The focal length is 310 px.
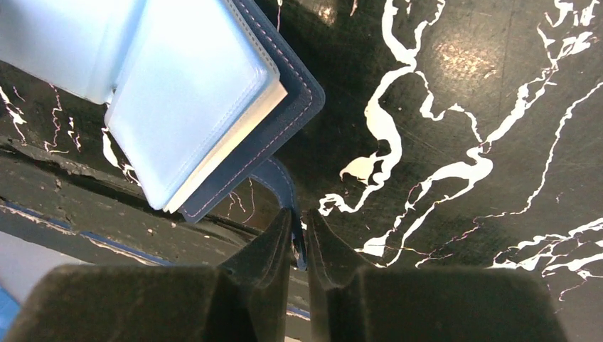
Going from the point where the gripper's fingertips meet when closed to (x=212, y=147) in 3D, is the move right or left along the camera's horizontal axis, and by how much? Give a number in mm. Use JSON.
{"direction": "left", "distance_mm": 32}

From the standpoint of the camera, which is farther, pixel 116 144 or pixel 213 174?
pixel 116 144

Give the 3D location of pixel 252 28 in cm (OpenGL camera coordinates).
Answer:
(-1.7, 5.1, -10.7)

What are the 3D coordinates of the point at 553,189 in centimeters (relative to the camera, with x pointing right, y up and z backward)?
(11.4, -0.7, -13.9)

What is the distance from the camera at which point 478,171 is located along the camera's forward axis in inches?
5.60

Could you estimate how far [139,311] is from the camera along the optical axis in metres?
0.031

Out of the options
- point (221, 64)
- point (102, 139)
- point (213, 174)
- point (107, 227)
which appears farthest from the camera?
point (107, 227)

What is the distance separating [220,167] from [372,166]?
7.3cm

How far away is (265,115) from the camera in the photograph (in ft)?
0.360

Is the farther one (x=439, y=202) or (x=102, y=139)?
(x=102, y=139)

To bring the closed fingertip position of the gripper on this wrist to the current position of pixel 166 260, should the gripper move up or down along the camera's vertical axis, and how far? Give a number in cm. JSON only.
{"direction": "down", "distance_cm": 5.8}

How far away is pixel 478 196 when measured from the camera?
15.1 centimetres

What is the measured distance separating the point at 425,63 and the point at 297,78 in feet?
0.167

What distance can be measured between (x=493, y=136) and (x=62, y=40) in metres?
0.185

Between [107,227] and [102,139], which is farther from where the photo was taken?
[107,227]

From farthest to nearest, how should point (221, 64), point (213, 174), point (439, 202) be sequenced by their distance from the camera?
point (439, 202) > point (213, 174) > point (221, 64)

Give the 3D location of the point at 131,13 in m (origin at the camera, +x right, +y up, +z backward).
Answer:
(-0.067, 0.063, -0.120)

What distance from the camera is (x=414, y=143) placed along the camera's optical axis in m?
0.141

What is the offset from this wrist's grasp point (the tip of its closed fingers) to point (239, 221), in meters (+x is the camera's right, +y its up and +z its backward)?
(-0.041, -0.013, -0.061)

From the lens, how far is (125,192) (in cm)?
23.7

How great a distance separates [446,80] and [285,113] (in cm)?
6.5

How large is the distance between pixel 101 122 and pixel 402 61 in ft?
0.554

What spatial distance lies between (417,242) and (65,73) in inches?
7.84

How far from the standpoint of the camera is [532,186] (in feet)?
0.460

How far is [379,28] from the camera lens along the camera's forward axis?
11.4cm

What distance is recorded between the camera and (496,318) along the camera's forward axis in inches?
1.18

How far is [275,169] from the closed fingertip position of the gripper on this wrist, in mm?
28
